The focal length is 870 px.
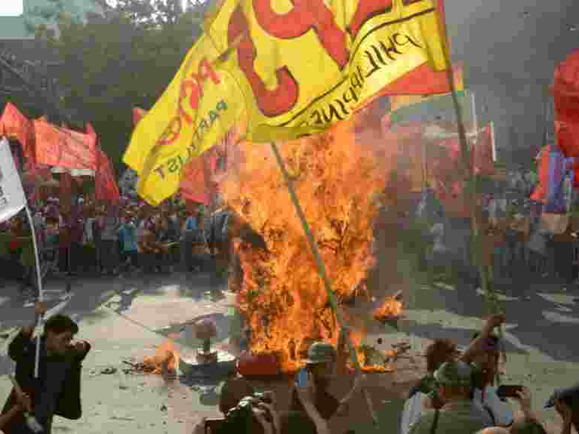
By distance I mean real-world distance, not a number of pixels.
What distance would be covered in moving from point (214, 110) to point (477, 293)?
40.7 feet

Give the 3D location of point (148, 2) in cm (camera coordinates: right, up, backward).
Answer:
(-642, 976, -3958)

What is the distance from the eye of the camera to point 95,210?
23.1 metres

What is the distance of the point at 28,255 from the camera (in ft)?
63.0

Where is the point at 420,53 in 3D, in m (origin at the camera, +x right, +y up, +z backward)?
(0.86, 1.08, -5.73)

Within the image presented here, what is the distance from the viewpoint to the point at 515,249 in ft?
64.1

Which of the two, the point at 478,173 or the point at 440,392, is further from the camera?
the point at 478,173

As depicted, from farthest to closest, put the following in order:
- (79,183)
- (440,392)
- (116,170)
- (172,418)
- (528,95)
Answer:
(528,95), (116,170), (79,183), (172,418), (440,392)

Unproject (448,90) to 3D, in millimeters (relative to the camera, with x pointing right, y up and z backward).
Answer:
(1084, 862, -5920)

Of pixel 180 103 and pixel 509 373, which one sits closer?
pixel 180 103

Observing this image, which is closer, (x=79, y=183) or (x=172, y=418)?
(x=172, y=418)

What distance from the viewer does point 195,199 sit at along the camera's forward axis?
15.7m

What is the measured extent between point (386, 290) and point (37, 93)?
25477 mm

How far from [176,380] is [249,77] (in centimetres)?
572

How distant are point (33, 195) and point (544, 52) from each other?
95.7 feet

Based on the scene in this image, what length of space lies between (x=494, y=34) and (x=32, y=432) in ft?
136

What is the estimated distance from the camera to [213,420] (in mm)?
4091

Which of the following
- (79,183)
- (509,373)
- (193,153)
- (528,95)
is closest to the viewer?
(193,153)

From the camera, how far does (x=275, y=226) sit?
35.8 ft

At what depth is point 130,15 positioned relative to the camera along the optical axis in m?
38.5

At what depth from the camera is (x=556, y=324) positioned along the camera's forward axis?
45.6ft

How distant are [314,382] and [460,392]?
4.12ft

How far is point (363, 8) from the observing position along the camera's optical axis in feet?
19.2
